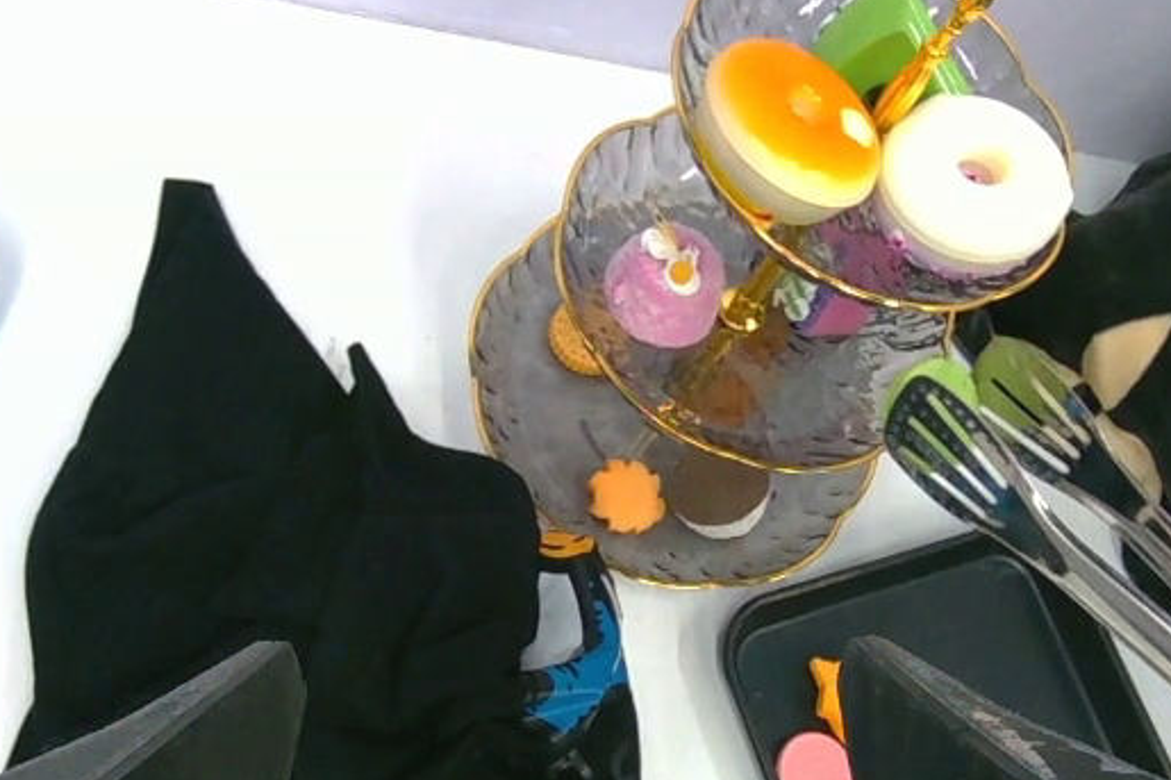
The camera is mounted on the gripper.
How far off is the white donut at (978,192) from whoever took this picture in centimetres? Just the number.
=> 33.6
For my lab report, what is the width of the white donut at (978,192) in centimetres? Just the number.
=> 6.7
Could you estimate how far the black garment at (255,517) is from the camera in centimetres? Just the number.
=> 45.0
